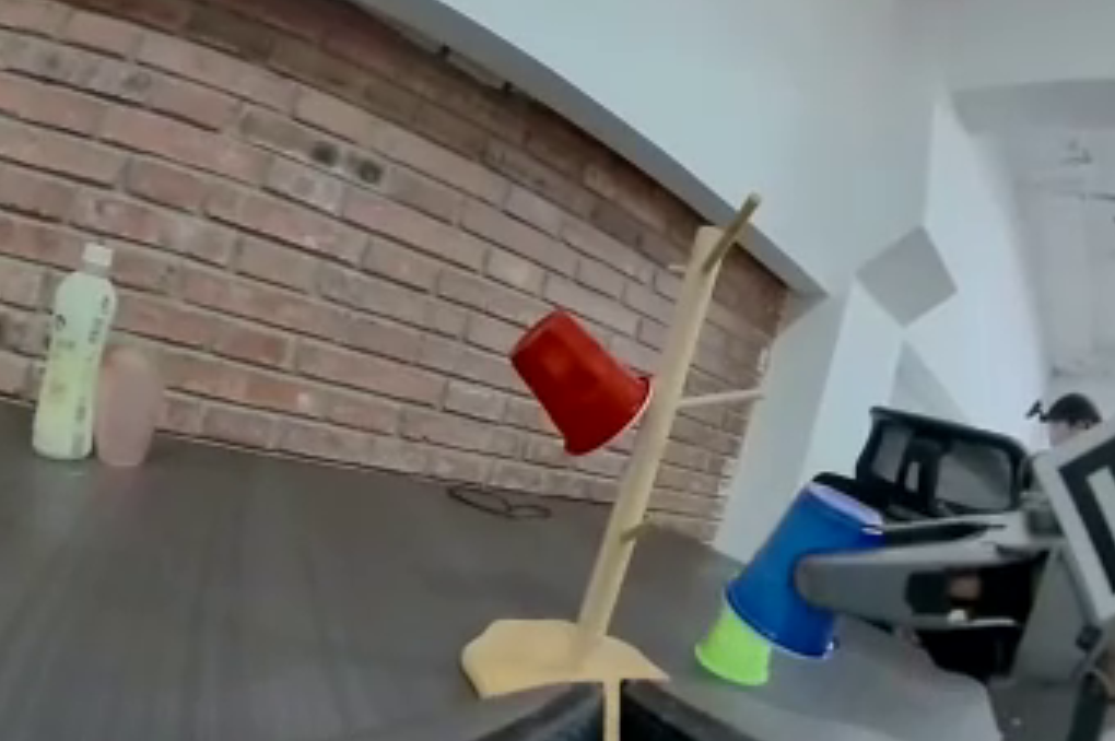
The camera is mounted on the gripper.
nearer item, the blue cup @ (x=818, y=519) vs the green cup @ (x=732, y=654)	The blue cup
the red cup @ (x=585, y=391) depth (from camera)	29.7 cm
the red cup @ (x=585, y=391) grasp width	5.3 cm
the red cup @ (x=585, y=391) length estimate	8.4 cm
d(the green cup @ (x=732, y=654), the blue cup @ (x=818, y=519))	24.1 cm
